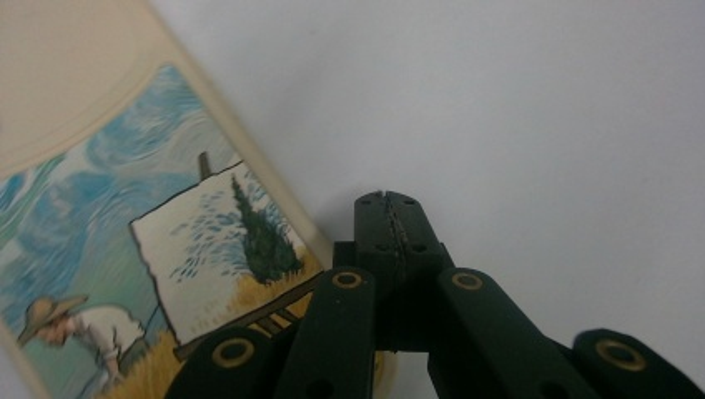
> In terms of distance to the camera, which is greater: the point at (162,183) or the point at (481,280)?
the point at (162,183)
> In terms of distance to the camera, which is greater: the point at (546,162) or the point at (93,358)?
the point at (546,162)
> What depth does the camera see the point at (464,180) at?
~12.4 cm
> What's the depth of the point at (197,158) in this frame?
~11.8 cm
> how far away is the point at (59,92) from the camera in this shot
~11.8 cm
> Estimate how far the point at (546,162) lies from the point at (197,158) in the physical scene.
~12.0 cm
